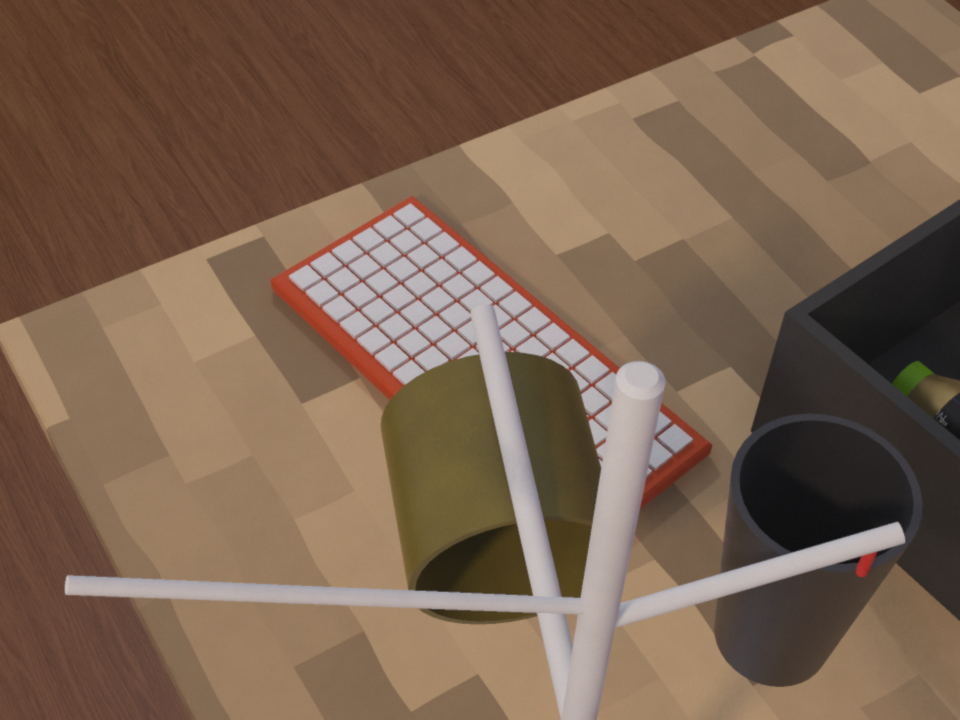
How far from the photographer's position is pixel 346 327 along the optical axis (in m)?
0.972

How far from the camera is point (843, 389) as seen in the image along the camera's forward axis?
84.4 cm

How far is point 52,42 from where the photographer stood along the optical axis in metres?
2.131

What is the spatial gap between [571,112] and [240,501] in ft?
1.436

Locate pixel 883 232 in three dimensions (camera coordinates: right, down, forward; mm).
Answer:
(301, -95, 1067)

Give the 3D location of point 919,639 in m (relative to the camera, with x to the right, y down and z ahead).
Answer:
(0.262, 0.166, 0.852)

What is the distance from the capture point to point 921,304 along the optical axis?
0.974 metres

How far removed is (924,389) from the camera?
922 mm

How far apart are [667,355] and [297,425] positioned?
0.845 ft

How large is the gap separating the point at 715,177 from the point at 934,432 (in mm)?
358

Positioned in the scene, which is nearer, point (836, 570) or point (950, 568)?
point (836, 570)

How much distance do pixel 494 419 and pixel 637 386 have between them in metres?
0.221

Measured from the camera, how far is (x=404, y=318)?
3.224 ft

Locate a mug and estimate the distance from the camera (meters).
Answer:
(473, 484), 0.574 meters

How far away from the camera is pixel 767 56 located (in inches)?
47.05

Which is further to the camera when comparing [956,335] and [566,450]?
[956,335]

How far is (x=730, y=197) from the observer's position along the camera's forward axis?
3.566 feet

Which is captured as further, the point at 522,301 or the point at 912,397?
the point at 522,301
